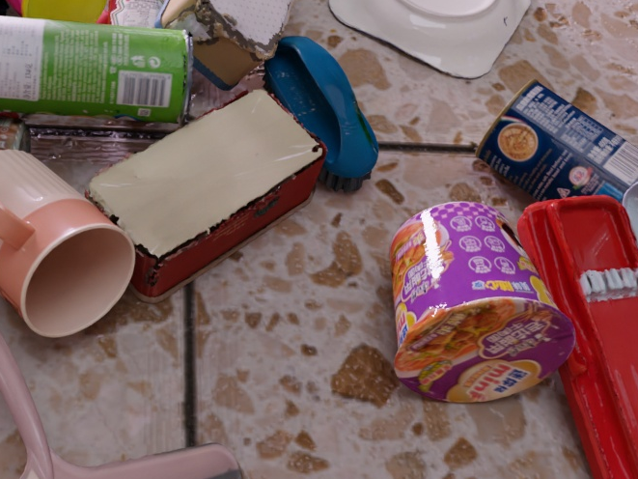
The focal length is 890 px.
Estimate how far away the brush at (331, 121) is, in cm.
69.1
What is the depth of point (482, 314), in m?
0.532
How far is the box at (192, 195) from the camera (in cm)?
63.1
